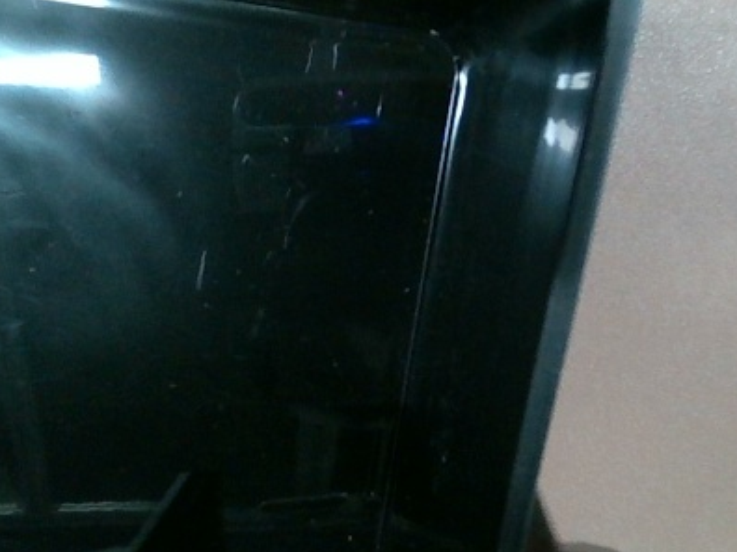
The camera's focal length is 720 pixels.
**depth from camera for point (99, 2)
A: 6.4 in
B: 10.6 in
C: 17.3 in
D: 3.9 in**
A: 6.4 in

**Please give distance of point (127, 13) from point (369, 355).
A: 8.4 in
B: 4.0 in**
B: 4.0 in

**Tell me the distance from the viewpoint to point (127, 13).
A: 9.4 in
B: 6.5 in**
B: 6.5 in

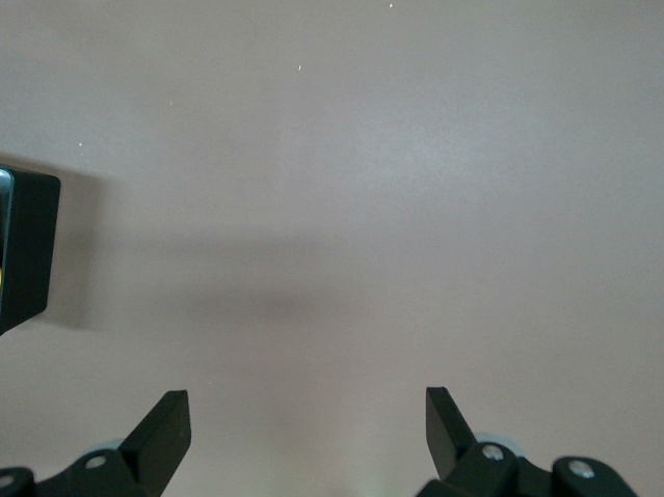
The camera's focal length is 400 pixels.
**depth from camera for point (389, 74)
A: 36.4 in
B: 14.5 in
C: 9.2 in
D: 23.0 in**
D: 23.0 in

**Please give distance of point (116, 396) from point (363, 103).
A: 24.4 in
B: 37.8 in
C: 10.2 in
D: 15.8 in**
A: 24.4 in

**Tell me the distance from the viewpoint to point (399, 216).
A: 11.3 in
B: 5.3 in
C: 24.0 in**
C: 24.0 in

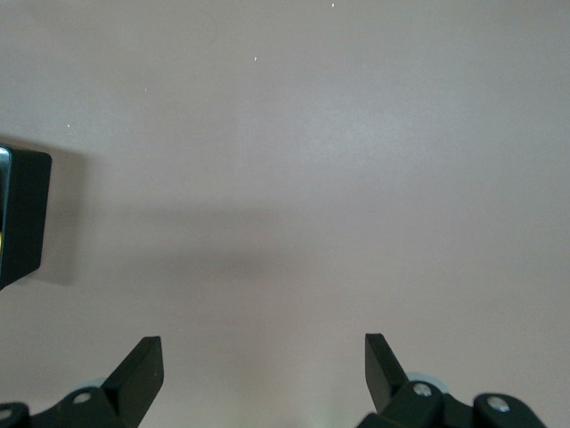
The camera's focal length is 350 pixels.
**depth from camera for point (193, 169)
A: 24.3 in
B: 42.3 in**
A: 24.3 in

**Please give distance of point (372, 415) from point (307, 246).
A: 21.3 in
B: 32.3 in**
A: 21.3 in

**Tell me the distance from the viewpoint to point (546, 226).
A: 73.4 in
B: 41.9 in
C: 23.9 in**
C: 23.9 in

